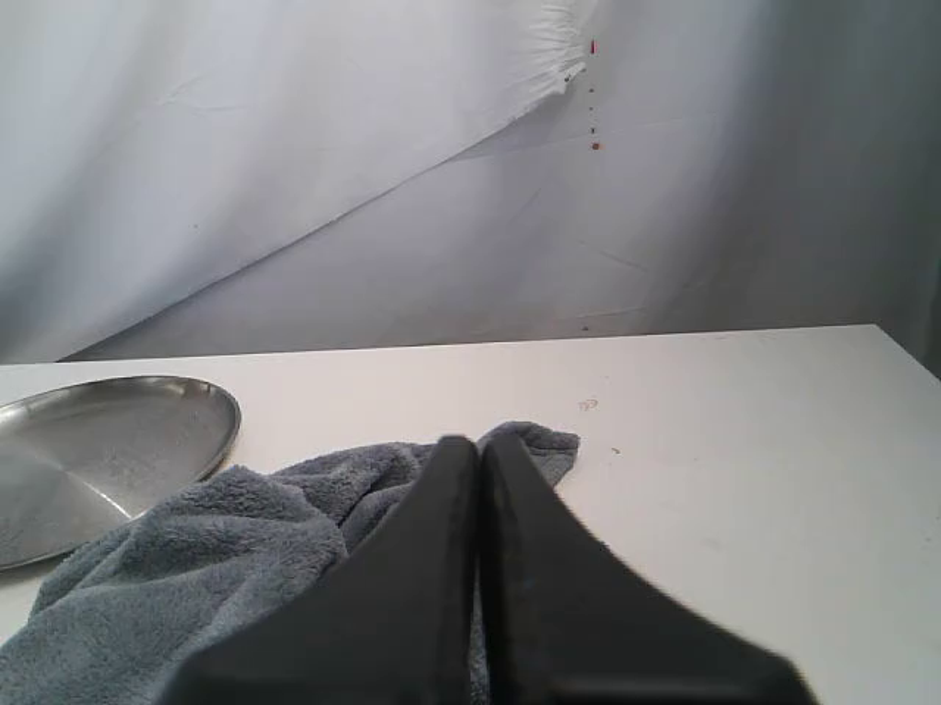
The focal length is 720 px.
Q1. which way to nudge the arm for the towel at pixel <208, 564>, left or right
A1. left

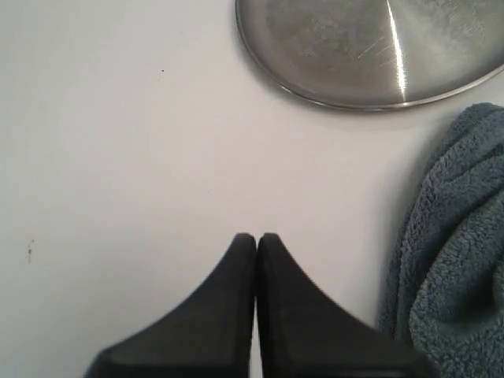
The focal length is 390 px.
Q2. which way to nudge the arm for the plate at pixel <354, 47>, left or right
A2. right

